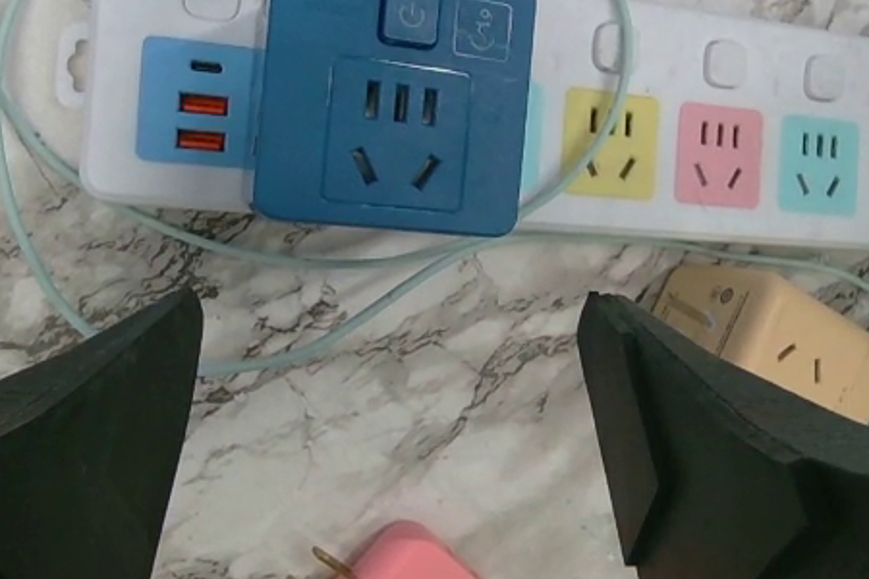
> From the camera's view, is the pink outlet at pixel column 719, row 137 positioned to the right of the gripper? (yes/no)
yes
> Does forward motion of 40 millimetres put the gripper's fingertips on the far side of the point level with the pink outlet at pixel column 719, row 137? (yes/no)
no
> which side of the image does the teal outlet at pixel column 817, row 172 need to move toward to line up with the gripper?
left
